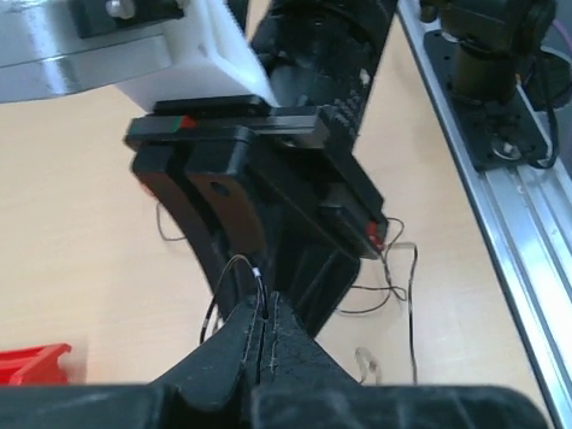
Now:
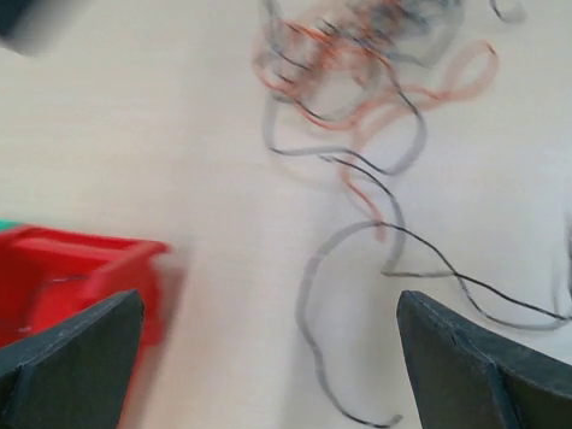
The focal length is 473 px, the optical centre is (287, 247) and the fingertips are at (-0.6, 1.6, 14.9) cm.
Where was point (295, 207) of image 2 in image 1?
[190, 279]
